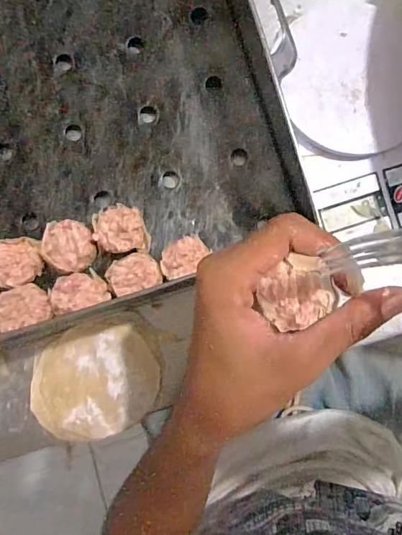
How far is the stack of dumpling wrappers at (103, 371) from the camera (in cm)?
33.9
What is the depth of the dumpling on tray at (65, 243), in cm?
33.1
